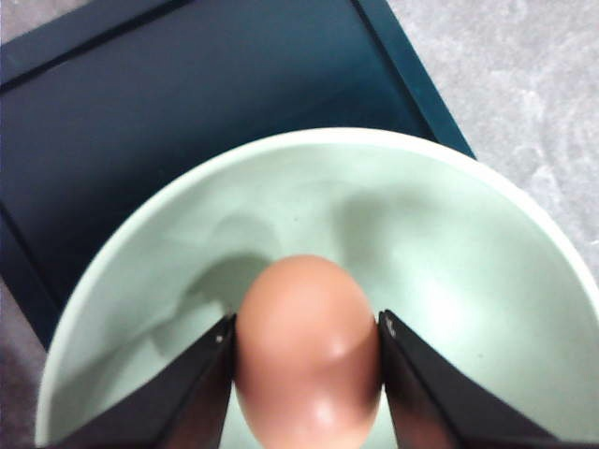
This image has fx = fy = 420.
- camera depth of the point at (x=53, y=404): 0.093m
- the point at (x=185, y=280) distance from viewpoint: 0.134m
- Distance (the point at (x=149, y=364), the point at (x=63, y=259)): 0.048m
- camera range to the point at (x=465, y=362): 0.142m
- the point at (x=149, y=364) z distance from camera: 0.130m
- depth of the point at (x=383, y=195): 0.128m
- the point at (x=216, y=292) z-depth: 0.145m
